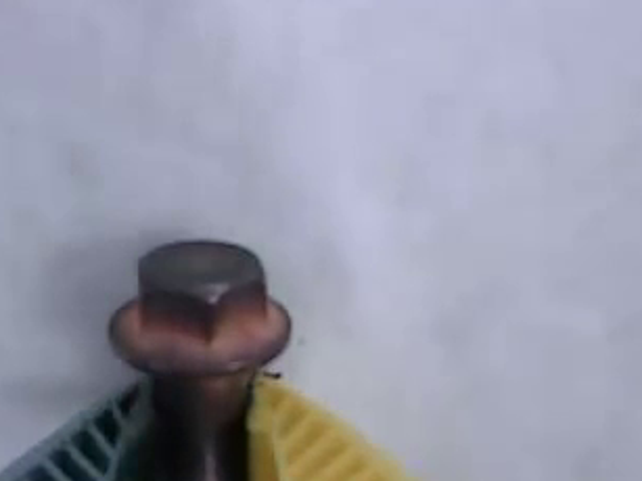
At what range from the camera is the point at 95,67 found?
0.398 feet

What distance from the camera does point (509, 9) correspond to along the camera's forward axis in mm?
128

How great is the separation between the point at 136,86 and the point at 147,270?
2.7 cm

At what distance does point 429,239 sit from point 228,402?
38 millimetres

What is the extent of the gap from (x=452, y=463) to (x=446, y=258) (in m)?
0.030

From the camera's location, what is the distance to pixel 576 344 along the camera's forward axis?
13.8cm

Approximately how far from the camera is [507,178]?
132mm

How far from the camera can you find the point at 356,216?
5.08 inches

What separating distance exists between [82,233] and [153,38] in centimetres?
2.8

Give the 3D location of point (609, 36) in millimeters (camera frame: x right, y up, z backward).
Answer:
(38, 27, -130)

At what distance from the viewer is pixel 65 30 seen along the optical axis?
0.120 m

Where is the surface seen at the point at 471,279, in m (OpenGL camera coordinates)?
(0.021, -0.005, -0.134)

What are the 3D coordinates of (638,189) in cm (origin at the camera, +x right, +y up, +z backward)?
(4.4, 0.7, -13.5)

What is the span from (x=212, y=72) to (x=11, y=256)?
3.7 cm

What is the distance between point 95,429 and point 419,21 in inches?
2.64

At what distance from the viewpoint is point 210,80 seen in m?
0.123

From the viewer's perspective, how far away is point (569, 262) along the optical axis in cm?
13.6

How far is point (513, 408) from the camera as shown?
0.139m
